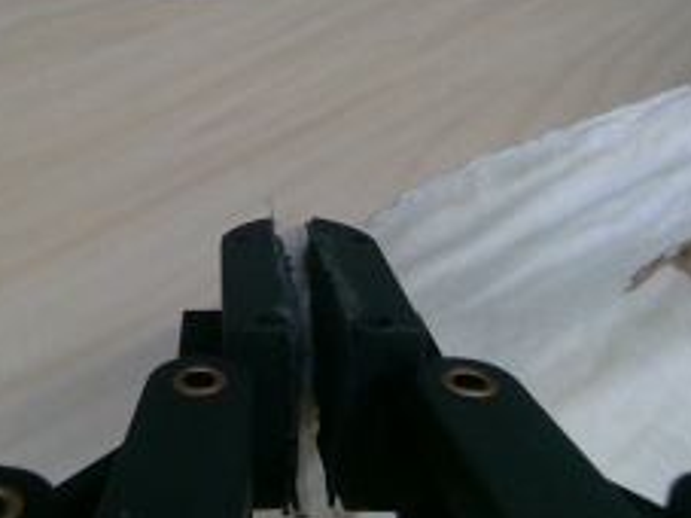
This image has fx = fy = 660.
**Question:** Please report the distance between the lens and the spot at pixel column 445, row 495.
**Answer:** 6.8 cm.

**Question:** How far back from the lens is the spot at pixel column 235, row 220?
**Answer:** 21.1 cm.

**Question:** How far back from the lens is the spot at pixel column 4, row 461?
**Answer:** 15.5 cm.

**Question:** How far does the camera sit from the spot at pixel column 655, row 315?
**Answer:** 21.9 cm.

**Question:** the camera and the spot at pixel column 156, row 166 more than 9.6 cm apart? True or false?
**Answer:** True.

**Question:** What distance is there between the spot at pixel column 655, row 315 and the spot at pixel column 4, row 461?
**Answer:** 19.2 cm.

